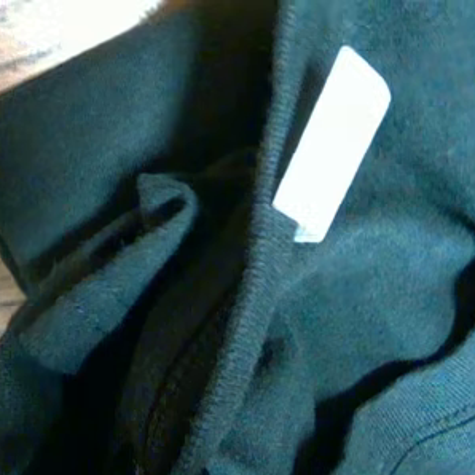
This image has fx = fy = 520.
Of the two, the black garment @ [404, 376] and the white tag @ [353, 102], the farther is the black garment.
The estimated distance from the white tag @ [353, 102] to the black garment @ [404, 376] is 93 mm.
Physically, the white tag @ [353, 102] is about 49 mm in length.
